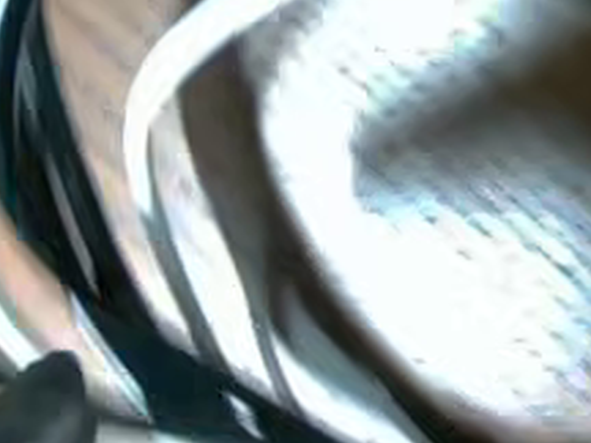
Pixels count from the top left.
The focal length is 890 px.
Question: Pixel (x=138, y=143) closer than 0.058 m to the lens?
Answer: No.

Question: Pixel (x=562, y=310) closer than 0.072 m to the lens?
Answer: No.

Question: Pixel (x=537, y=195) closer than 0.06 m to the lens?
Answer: No.

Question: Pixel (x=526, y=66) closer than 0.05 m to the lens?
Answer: No.

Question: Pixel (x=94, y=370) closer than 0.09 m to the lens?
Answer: No.

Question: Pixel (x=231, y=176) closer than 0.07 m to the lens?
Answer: No.

